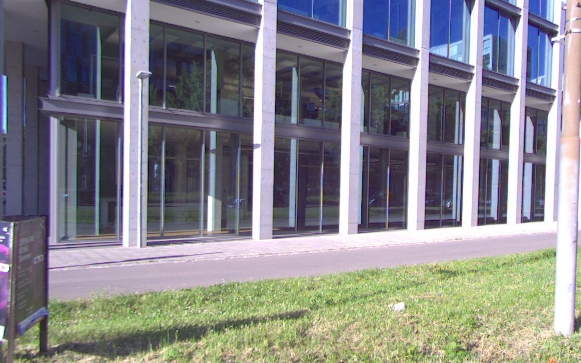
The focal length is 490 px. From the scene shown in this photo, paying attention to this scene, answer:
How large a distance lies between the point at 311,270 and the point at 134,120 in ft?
22.1

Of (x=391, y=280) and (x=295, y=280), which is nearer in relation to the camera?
(x=391, y=280)

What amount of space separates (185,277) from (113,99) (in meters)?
9.73

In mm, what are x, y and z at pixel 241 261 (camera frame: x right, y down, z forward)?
(-1102, 1780, 11301)

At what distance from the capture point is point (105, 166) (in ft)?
55.5

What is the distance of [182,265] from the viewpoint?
10635 mm

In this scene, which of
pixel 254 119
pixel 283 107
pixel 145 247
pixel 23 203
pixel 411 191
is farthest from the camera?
pixel 283 107

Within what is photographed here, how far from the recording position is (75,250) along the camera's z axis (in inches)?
492

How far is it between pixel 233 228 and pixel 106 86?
6.67 meters

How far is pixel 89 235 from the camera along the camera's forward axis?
16.5 metres

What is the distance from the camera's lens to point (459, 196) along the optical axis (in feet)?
80.4

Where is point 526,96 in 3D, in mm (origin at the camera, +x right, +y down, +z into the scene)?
(12326, -4270, 24661)

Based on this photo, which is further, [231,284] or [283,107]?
[283,107]

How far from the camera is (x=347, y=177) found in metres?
18.1

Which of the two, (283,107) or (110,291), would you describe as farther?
(283,107)

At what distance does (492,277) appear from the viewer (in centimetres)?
812

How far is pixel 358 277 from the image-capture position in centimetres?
953

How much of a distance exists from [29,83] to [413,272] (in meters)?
20.3

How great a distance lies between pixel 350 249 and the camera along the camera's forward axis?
13618 millimetres

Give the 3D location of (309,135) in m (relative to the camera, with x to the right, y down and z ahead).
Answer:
(0.76, -1.74, 19.22)

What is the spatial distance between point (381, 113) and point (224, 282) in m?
27.1

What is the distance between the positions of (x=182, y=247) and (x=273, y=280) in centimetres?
506

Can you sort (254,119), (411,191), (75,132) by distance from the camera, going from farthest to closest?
(411,191), (254,119), (75,132)
